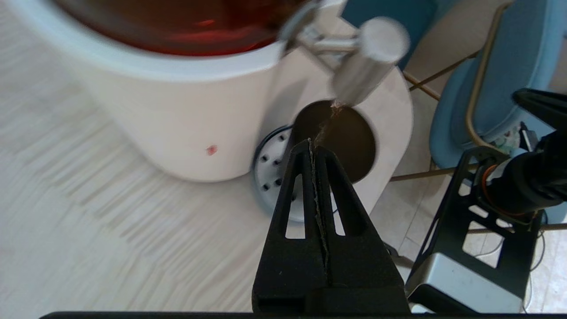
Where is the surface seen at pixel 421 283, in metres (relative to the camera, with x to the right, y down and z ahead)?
(0.206, 0.176, 0.427)

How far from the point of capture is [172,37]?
0.145 metres

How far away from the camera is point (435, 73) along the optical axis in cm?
122.3

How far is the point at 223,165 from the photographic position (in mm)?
302

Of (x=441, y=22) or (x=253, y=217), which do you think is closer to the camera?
(x=253, y=217)

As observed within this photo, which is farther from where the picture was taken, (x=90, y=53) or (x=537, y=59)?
(x=537, y=59)

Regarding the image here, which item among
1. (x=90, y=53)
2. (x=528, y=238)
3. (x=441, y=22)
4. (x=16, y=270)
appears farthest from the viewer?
(x=441, y=22)

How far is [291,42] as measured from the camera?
17.5cm

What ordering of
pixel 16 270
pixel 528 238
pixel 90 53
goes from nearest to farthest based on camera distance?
1. pixel 90 53
2. pixel 16 270
3. pixel 528 238

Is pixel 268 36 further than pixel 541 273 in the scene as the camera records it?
No

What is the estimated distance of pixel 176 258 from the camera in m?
0.339

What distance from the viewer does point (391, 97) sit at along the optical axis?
1.513 feet

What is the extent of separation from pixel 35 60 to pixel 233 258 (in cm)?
37.4

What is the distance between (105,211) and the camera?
0.342 m

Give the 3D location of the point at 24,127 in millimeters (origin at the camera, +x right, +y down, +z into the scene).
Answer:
(-322, -47, 356)

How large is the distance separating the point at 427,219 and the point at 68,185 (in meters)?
1.237

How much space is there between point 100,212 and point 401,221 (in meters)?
1.108

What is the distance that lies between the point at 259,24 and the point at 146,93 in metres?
0.075

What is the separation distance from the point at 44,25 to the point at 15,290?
0.305 m

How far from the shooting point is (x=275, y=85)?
0.207m

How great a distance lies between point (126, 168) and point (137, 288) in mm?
144

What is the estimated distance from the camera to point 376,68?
14.6cm

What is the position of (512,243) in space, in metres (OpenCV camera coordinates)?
(0.363, 0.123, 0.453)
